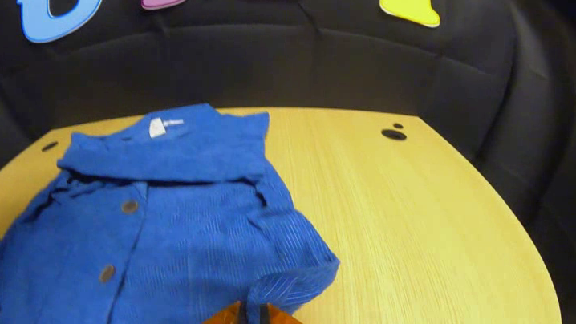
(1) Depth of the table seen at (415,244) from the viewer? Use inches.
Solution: around 9.7 in
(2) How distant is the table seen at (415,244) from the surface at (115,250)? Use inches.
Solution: around 12.5 in
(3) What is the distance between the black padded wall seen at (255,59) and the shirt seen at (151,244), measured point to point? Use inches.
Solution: around 18.4 in
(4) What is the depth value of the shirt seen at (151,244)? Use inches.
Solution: around 8.4 in
